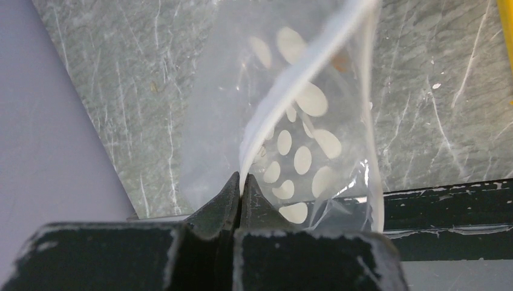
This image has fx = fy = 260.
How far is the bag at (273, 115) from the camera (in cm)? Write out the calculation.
Actual size ≈ 28.6 cm
Edge pixels: (187, 115), (369, 115)
Apparent size = 369 − 187 = 182 px
Distance from the camera = focal length × actual size ÷ apparent size = 260 × 28.6 ÷ 182 = 40.9 cm
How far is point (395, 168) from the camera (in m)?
0.359
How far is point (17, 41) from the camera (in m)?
0.462
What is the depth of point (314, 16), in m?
0.326
